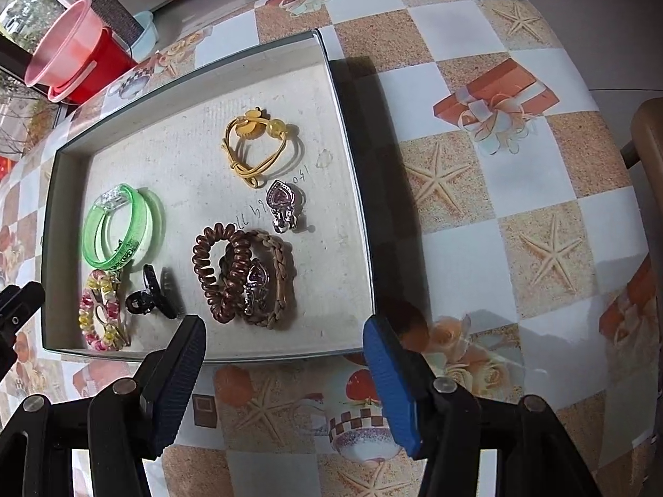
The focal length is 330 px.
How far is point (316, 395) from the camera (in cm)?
18.5
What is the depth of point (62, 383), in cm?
27.0
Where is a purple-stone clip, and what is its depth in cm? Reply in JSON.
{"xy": [284, 203], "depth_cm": 20.8}
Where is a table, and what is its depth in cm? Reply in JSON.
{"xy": [505, 174], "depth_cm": 17.0}
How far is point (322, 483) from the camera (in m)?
0.17
